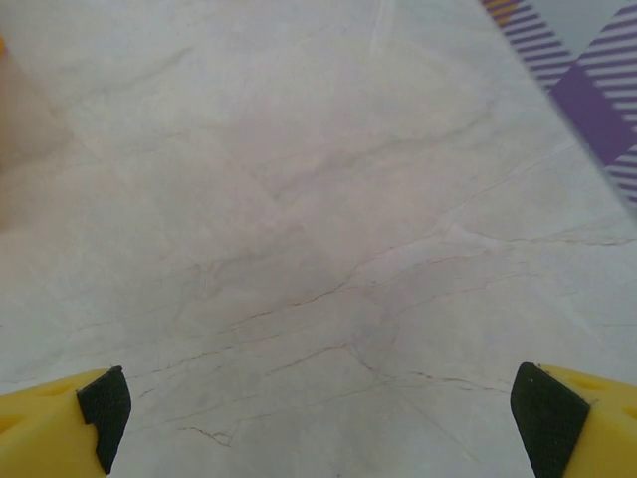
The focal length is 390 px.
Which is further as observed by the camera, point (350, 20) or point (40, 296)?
point (350, 20)

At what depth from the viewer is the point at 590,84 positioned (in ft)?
1.051

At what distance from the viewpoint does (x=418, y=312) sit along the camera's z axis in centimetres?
19.4

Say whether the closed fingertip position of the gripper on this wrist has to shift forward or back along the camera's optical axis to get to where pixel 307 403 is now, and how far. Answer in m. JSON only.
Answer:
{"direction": "forward", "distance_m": 0.076}

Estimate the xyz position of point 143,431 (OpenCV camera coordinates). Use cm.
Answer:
(-6.9, 7.7, 15.7)

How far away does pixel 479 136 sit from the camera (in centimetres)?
25.4

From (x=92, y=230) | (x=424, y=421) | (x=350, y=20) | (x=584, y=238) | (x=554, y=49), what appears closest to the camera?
(x=424, y=421)

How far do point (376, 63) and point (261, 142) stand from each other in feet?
0.361

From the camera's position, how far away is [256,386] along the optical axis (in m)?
0.170

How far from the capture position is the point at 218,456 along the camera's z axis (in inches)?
6.15

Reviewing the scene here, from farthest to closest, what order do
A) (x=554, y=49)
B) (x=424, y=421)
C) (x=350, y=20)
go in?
(x=554, y=49) → (x=350, y=20) → (x=424, y=421)

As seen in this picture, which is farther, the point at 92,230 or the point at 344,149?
the point at 344,149

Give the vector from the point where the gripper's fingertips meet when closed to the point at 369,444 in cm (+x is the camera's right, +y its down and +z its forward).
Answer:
(2.2, 5.1, 7.2)

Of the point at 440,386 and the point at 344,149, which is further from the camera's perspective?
the point at 344,149

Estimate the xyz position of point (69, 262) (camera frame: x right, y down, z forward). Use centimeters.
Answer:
(-11.7, 1.0, 18.5)

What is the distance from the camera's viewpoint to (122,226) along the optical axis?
19.6 cm

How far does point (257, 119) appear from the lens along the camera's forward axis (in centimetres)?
23.8

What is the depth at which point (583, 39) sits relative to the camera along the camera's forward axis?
31.8cm

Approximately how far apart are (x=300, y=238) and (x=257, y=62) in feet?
0.440

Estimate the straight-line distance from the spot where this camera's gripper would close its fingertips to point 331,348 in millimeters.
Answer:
90

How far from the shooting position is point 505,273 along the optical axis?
21.0 cm

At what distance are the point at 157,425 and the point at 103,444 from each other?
0.276ft

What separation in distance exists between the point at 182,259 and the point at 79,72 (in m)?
0.146

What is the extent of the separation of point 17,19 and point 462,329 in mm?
330

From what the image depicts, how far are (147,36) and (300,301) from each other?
20.8 centimetres

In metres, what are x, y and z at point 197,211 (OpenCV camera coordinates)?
(-0.061, -0.015, 0.205)

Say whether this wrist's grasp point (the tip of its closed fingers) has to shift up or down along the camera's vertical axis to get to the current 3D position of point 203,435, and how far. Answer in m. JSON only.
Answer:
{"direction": "down", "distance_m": 0.045}
